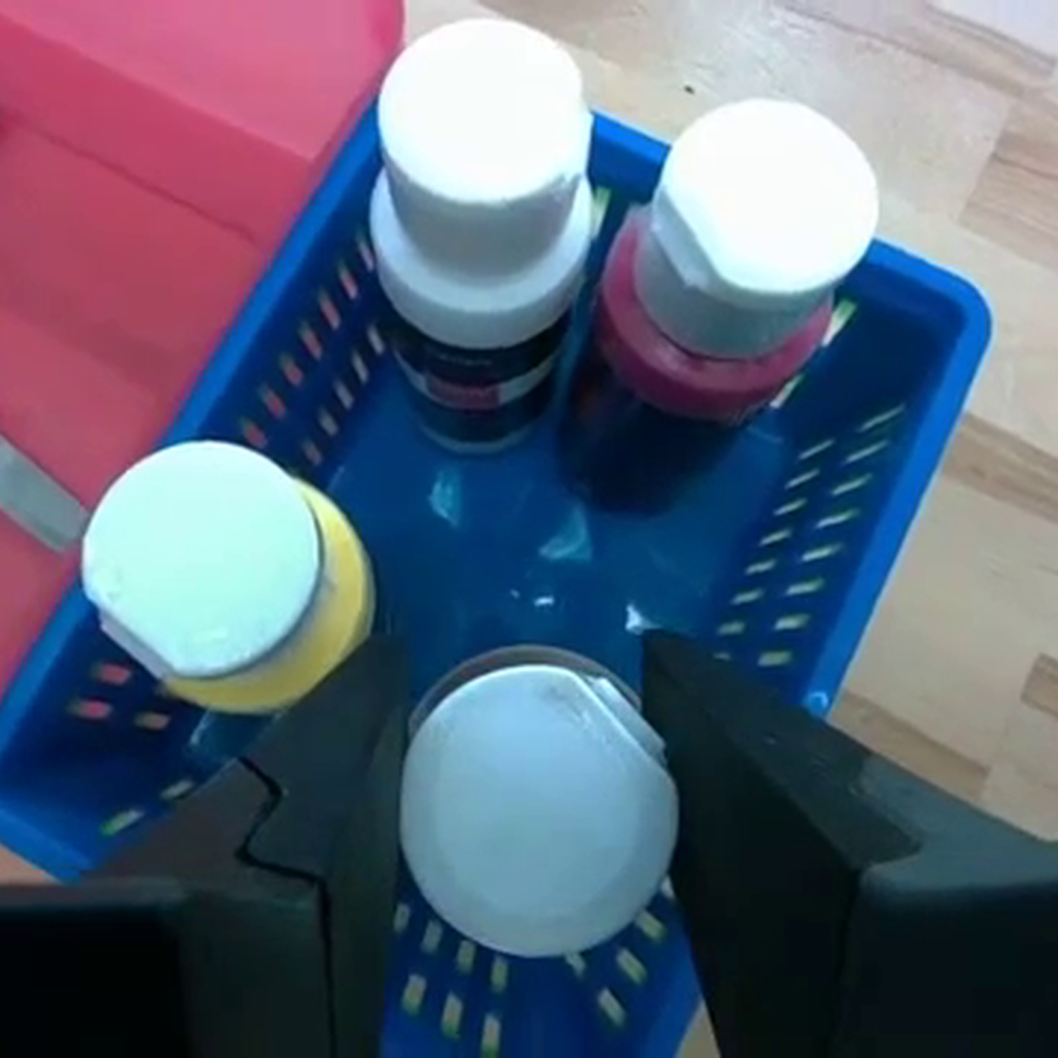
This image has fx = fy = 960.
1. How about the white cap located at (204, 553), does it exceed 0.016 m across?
Yes.
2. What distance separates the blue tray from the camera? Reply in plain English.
0.195 m, roughly.
